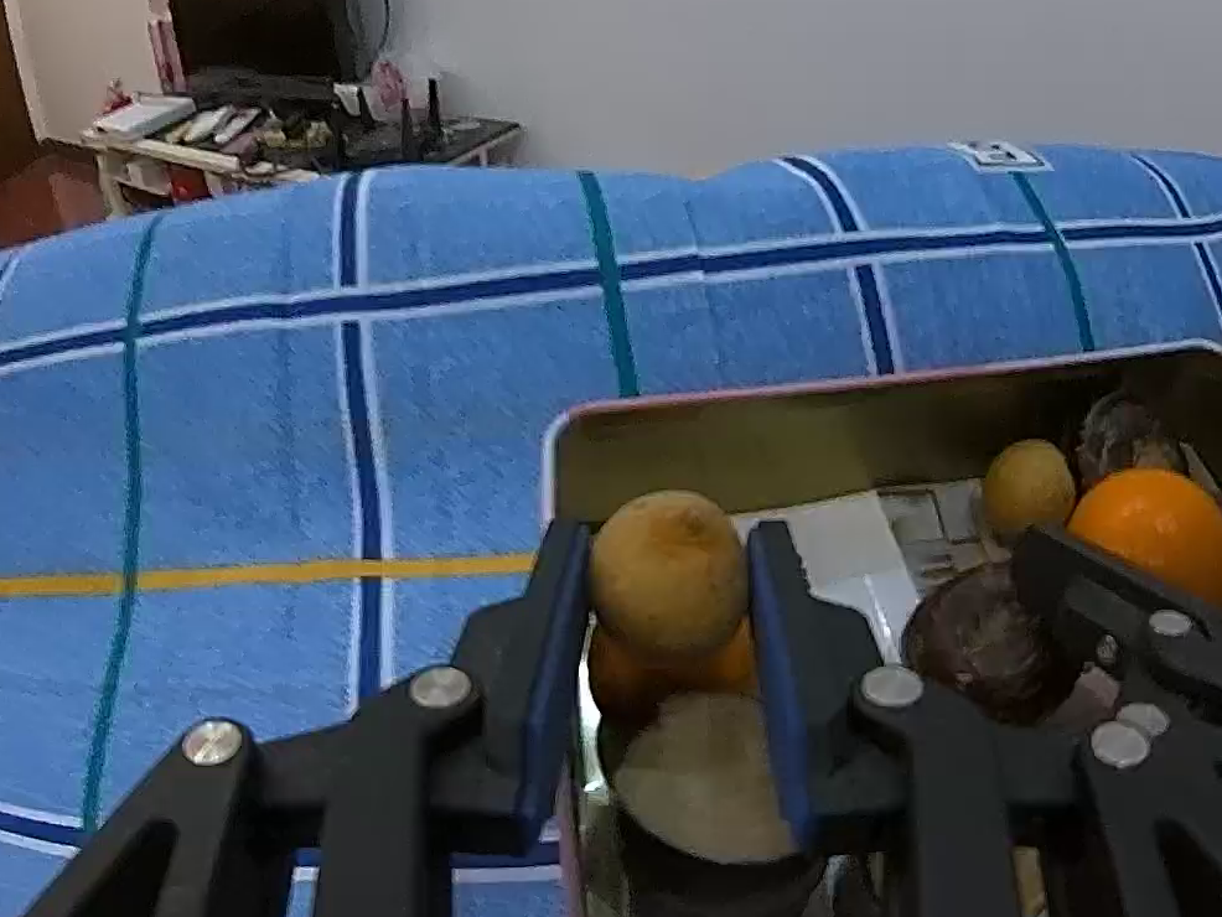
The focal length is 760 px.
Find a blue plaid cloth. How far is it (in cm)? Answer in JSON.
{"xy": [84, 493], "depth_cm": 18.1}
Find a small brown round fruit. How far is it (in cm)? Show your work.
Pixel: (671, 589)
Endpoints: (668, 492), (668, 664)
Size in pixels = 664 - 492 = 172 px
Real size ≈ 2.6 cm
Depth = focal length * real size / size in pixels = 760 * 2.6 / 172 = 11.5 cm
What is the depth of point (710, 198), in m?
0.232
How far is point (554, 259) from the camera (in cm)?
22.0
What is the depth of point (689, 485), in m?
0.190
